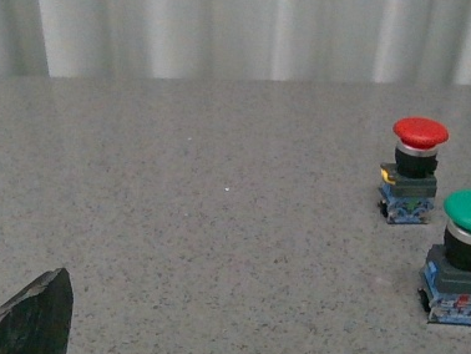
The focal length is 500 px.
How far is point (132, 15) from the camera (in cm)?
66.3
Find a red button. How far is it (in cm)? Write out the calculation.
Position in the image: (418, 131)
Edge pixels: (396, 133), (447, 133)
Span in pixels = 447 − 396 = 51 px
Physical span ≈ 3.5 cm
Distance = focal length × physical span ÷ span in pixels = 500 × 3.5 ÷ 51 = 34.3 cm
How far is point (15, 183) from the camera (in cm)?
43.6
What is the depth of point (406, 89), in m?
0.660
